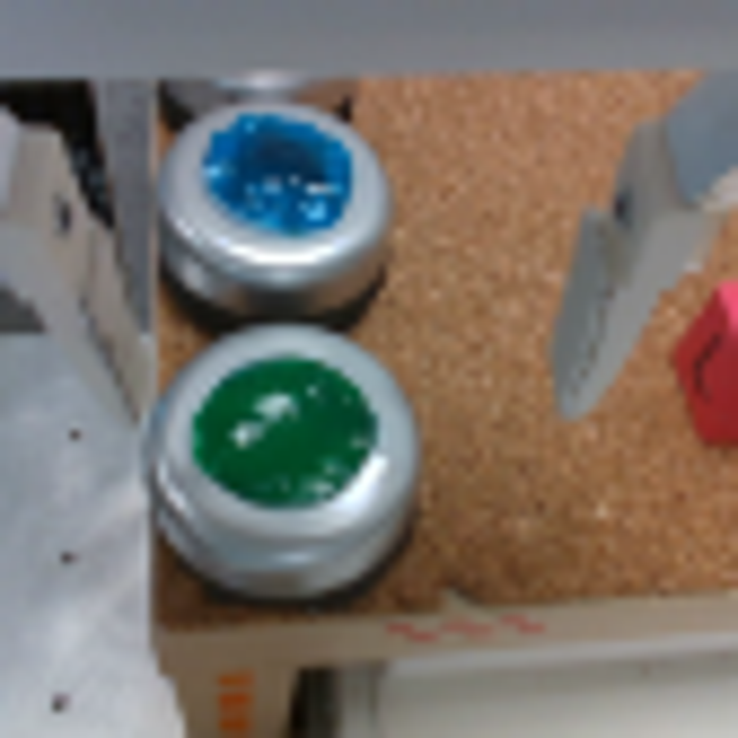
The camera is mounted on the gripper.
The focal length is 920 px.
Give me the depth of the spot at pixel x=549, y=513. 25.8 centimetres
Tell me whether the spot at pixel x=320, y=470 is closer to the camera than the spot at pixel x=601, y=478. (Y/N) Y
what depth is the spot at pixel x=285, y=382 at 22.3 centimetres
Which has the larger depth value, the spot at pixel x=426, y=373 or the spot at pixel x=224, y=487? The spot at pixel x=426, y=373
The spot at pixel x=224, y=487 from the spot at pixel x=285, y=382, distance? 2.9 centimetres
Report the point-to-point distance between the spot at pixel x=549, y=513 and the spot at pixel x=426, y=373. 5.5 centimetres
What's the depth of the spot at pixel x=680, y=531 in this frame? 25.9 centimetres
Using depth, how far is the spot at pixel x=320, y=470 from the spot at pixel x=680, y=531? 11.0 centimetres
